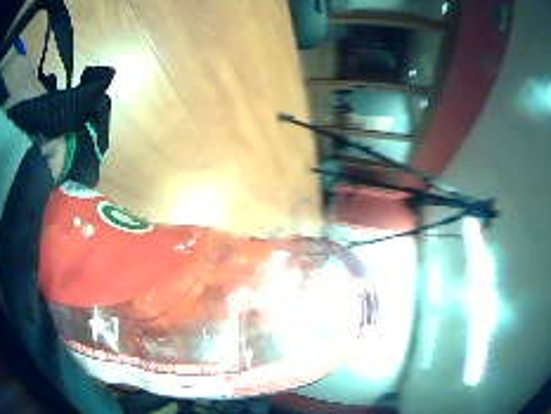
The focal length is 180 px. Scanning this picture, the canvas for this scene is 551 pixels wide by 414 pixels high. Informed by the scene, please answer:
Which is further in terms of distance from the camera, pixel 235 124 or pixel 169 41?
pixel 235 124

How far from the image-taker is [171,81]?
21.2cm

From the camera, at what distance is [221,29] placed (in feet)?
0.781

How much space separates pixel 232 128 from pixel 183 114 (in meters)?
0.134

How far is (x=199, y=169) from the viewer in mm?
313

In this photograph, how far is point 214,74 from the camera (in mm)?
277

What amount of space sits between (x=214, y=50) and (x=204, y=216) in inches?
12.81

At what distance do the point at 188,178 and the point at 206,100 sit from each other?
0.149 m

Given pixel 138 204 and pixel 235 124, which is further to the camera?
pixel 235 124

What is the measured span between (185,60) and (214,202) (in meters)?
0.269

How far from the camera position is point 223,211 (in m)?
0.396

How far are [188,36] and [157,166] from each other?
0.721ft

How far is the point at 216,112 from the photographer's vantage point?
31.6cm

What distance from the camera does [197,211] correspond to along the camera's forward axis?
0.329 metres

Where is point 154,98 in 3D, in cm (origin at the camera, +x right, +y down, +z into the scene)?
(-18.1, -14.7, 20.0)

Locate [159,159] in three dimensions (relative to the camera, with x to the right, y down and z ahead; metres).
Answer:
(-0.180, -0.066, 0.243)

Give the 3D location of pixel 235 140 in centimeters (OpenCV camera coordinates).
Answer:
(-9.6, -15.0, 39.1)

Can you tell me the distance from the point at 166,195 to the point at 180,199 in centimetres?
3.2

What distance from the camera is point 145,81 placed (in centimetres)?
17.5

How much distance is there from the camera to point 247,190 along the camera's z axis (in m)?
0.472
